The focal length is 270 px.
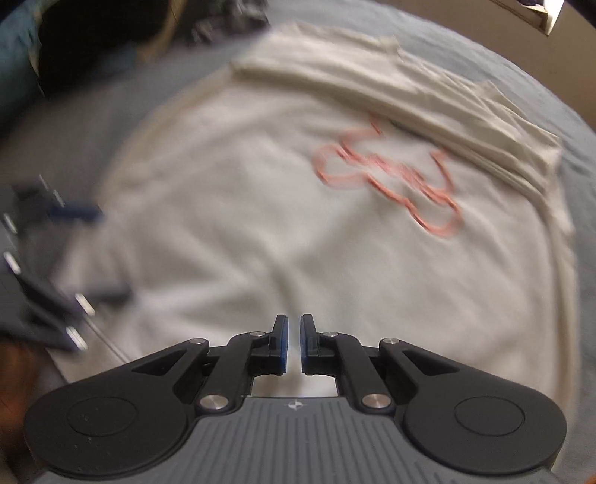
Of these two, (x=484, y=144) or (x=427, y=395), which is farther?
(x=484, y=144)

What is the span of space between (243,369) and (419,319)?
0.478 ft

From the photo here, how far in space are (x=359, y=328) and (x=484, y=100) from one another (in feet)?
1.23

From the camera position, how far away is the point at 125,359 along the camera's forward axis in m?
0.16

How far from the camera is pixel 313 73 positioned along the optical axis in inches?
10.40

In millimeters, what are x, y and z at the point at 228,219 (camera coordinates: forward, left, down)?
(206, 51, -29)

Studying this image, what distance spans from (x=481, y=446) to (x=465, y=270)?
185mm

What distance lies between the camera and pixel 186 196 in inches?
8.43

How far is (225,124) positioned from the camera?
24.4 cm

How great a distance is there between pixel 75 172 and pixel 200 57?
245 millimetres

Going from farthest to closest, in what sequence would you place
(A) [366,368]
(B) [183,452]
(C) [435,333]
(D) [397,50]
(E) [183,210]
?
(D) [397,50] > (E) [183,210] > (C) [435,333] > (A) [366,368] > (B) [183,452]

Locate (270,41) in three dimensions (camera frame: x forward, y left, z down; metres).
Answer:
(0.299, 0.035, -0.298)

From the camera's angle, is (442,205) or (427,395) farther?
(442,205)

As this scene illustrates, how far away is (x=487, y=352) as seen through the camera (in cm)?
16.7

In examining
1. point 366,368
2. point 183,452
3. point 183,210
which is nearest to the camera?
point 183,452

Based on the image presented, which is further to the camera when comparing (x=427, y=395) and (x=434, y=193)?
(x=434, y=193)

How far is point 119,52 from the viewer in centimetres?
31.2

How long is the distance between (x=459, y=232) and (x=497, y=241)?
0.145 ft

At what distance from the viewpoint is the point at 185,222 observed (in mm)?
205

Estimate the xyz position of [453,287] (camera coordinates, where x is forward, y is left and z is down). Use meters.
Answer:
(0.188, -0.119, 0.022)

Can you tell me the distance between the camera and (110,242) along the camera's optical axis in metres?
0.20

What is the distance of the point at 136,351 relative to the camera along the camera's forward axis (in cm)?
16.7

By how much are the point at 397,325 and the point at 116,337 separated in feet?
0.66
